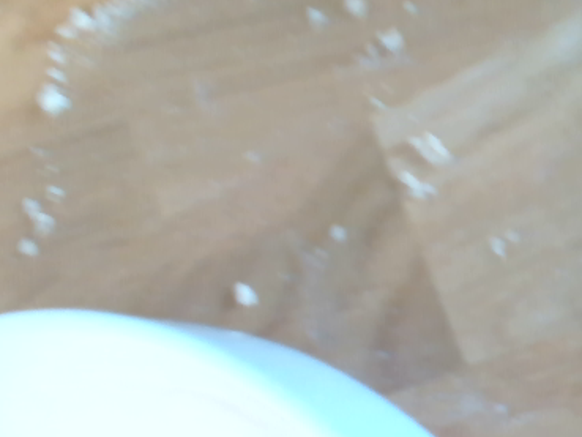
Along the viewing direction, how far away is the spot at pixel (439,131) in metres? 0.178
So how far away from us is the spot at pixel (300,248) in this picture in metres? 0.186
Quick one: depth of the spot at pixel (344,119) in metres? 0.186
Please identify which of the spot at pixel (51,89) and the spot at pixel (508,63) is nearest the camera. spot at pixel (508,63)
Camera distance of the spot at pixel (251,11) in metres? 0.197
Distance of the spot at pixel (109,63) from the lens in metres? 0.209
